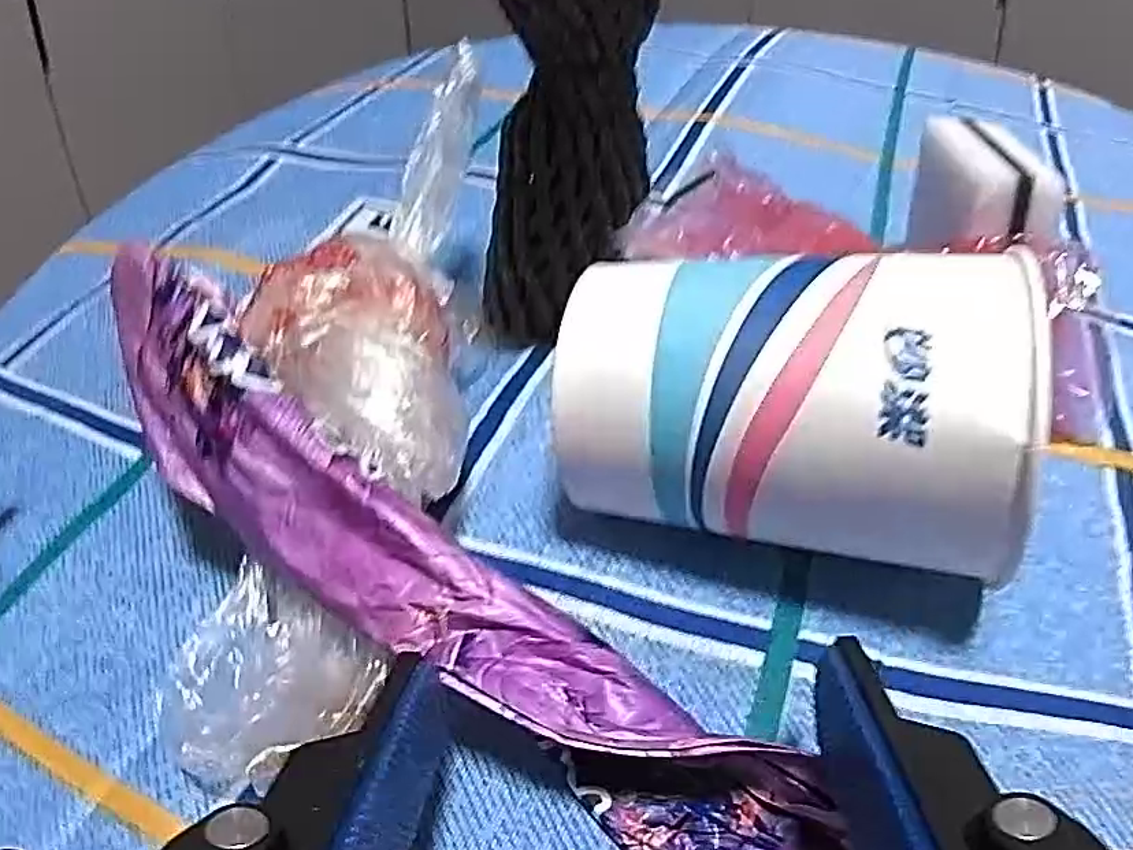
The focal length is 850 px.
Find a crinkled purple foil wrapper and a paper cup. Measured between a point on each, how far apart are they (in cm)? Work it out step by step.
Crinkled purple foil wrapper: at (732, 828), depth ≈ 12.0 cm
Paper cup: at (861, 408), depth ≈ 13.3 cm
Gap across the image ≈ 6.8 cm
Depth gap = 13.3 − 12.0 = 1.3 cm
Straight-line distance = √(gap across the image² + depth gap²) = √(6.8² + 1.3²) = 6.9 cm
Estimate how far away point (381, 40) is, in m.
1.65
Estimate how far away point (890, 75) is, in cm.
39.0
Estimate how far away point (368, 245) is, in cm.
17.5
